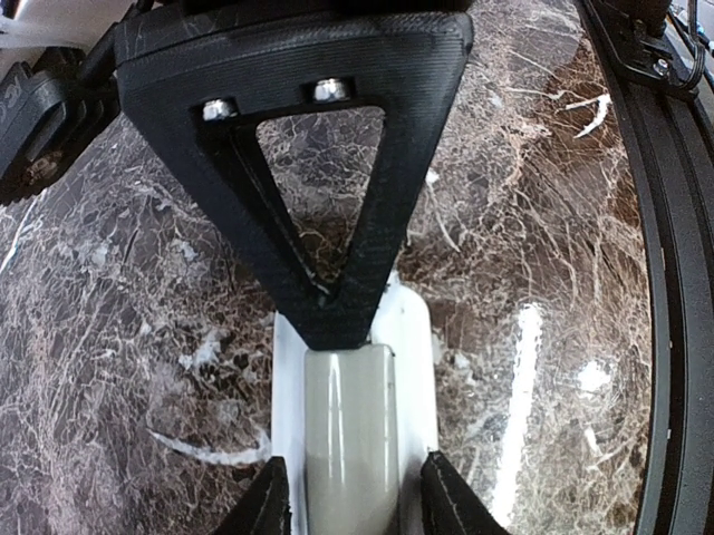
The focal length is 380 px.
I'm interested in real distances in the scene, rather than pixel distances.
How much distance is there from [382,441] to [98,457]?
0.115 m

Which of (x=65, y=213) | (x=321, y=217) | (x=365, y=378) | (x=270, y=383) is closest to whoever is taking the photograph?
(x=365, y=378)

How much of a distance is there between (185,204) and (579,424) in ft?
0.604

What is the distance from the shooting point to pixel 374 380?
96 mm

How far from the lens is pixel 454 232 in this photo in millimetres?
144

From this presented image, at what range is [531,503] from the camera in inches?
3.88

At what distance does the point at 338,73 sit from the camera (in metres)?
0.057

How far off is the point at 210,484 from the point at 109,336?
7.6 cm

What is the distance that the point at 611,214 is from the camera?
14.1 centimetres

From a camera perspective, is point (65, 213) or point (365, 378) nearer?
point (365, 378)

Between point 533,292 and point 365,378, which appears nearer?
point 365,378

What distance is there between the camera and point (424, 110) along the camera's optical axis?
0.060 m

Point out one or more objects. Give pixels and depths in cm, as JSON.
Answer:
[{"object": "black rail", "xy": [669, 280], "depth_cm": 12.4}, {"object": "white remote control", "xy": [415, 347], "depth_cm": 11.8}]

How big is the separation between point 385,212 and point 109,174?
0.182m

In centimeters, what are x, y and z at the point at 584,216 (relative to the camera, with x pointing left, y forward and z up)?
(-10.1, 14.2, 2.2)

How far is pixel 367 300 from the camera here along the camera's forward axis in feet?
0.290

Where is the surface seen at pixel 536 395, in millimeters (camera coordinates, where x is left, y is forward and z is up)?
(-64, 114, -43)

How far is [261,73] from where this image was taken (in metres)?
0.057
